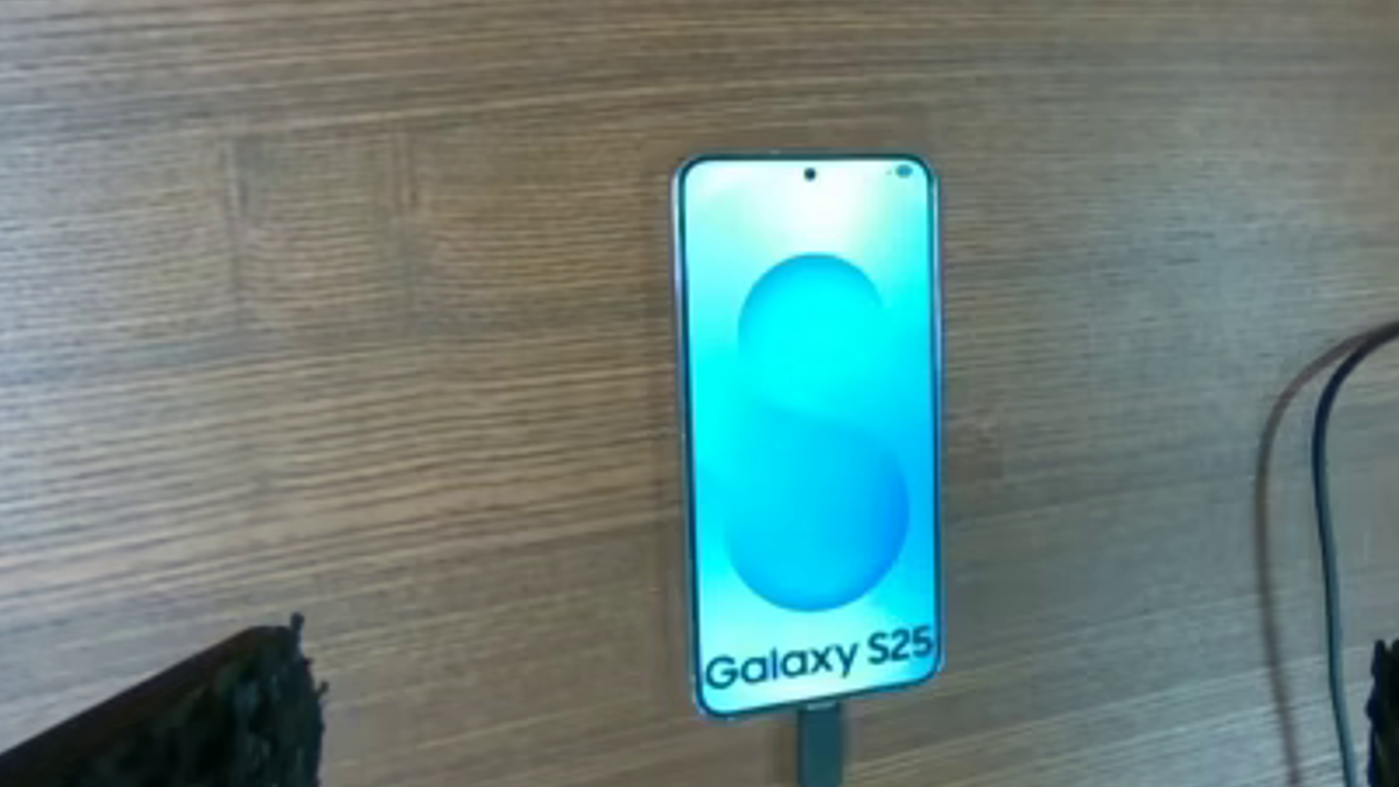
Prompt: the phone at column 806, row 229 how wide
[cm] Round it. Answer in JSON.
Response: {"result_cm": 7}

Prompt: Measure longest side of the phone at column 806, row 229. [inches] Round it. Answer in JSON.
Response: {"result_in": 6}

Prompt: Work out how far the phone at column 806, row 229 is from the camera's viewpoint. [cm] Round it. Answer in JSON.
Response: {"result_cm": 30}

